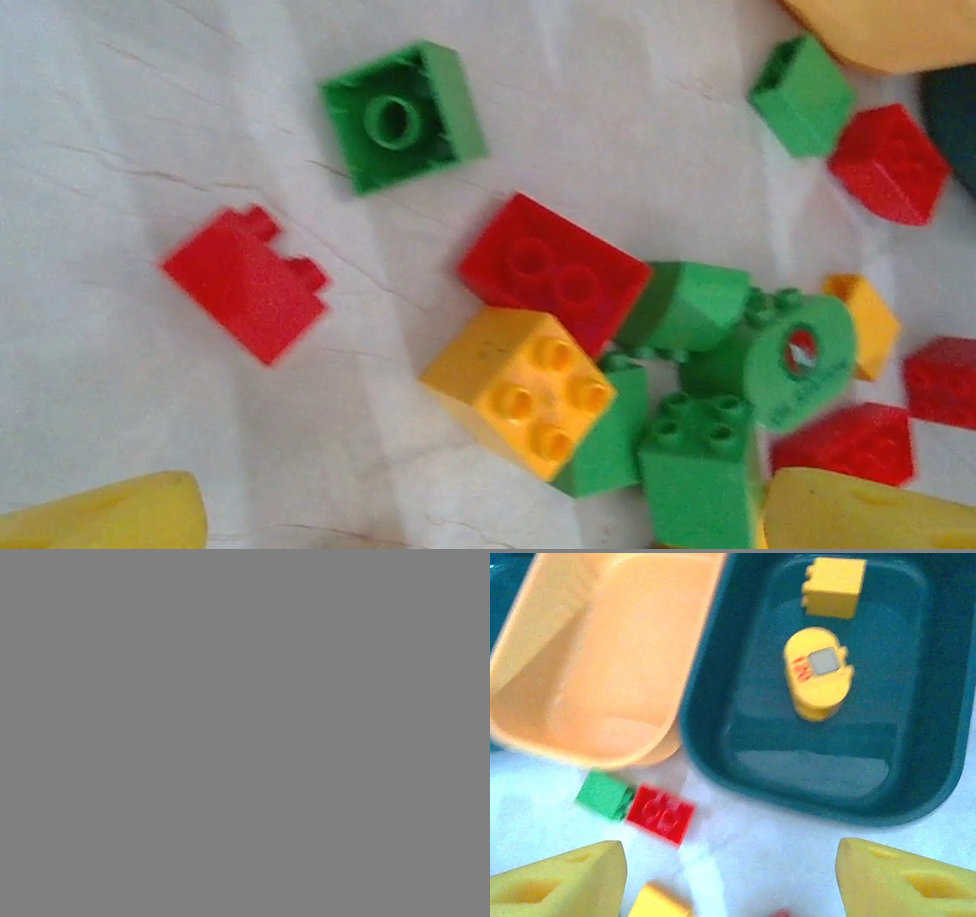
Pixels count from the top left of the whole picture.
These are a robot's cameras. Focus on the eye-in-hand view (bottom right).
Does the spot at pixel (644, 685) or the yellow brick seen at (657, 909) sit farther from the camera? The spot at pixel (644, 685).
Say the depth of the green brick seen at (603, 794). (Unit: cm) 25.6 cm.
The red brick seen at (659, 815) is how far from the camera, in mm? 235 mm.
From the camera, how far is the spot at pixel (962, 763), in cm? 16.9 cm.
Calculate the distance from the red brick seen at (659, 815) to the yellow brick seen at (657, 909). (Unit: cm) 6.5 cm.
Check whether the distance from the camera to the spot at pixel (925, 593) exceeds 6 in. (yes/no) Yes.
